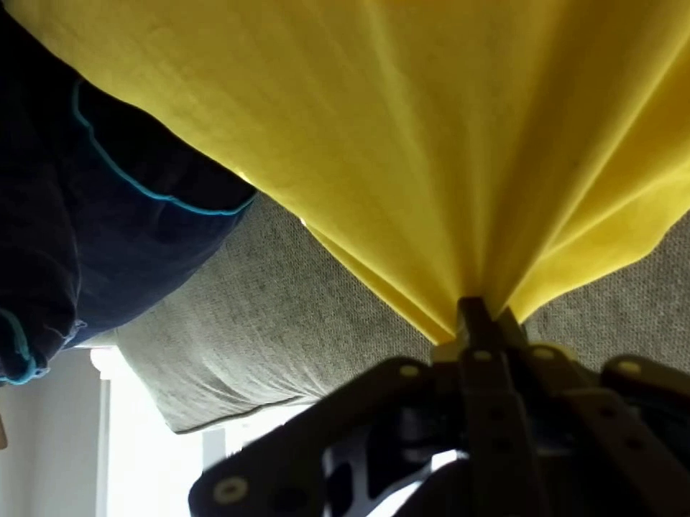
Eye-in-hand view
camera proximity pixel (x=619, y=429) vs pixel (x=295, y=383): pixel (x=619, y=429)
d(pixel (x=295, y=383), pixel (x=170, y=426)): 39.5 centimetres
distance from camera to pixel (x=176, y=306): 64.5 centimetres
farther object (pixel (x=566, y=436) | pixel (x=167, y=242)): pixel (x=167, y=242)
